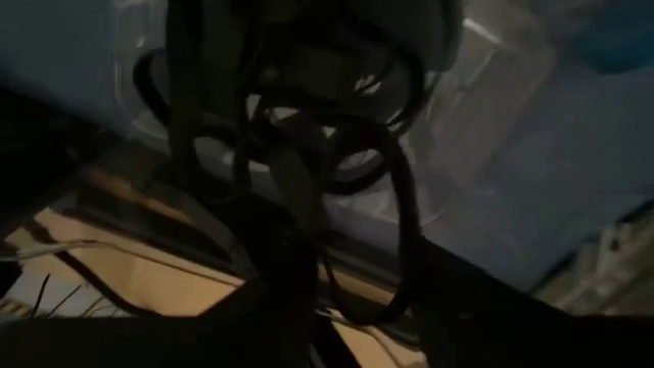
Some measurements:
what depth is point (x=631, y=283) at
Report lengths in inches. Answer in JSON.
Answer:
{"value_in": 9}
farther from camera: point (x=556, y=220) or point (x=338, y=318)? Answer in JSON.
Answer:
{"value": "point (x=338, y=318)"}
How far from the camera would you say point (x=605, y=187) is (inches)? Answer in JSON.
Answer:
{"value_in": 8}
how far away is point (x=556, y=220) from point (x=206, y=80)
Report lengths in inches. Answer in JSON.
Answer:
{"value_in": 9}
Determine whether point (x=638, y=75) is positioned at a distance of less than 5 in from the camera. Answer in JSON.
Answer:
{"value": false}
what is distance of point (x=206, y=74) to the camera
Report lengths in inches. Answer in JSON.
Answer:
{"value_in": 6}
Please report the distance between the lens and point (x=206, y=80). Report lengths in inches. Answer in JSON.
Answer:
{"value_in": 6}
